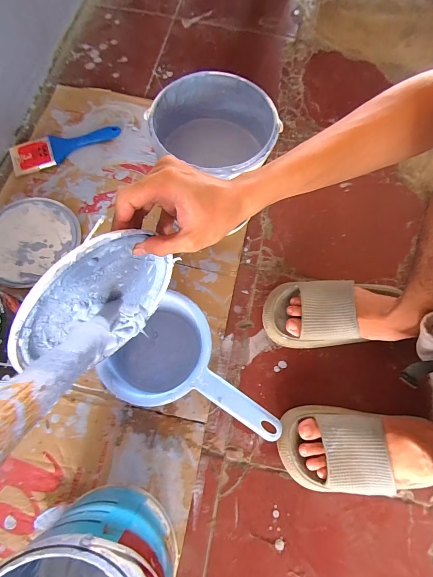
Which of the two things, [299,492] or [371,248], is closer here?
[299,492]

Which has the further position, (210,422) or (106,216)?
(106,216)

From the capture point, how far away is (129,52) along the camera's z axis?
69.8cm

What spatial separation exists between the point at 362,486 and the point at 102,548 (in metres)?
0.327

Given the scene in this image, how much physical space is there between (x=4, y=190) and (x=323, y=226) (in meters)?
0.624

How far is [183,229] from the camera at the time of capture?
10.55 inches

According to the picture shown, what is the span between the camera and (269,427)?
35.0cm

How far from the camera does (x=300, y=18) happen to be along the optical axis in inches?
30.93

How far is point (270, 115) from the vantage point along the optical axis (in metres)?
0.432

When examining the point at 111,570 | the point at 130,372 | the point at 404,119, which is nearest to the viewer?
the point at 111,570

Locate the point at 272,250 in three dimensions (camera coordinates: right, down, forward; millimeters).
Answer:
(106, -72, 562)

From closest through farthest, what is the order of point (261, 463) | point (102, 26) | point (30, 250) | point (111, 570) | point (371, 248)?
1. point (111, 570)
2. point (261, 463)
3. point (30, 250)
4. point (371, 248)
5. point (102, 26)

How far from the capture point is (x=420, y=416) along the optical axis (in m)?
0.466

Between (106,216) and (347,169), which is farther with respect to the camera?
(106,216)

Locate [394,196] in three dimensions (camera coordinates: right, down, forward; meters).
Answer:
(0.356, -0.184, 0.602)

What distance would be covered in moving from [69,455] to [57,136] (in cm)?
59.6

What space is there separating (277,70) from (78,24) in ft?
1.595

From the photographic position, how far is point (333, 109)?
0.681 metres

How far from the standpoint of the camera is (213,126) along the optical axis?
0.523 m

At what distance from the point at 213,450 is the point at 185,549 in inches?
5.13

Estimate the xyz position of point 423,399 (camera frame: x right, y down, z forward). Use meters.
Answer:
(0.330, 0.178, 0.475)

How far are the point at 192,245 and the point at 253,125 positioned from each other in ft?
1.054

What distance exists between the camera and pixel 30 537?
0.401 meters
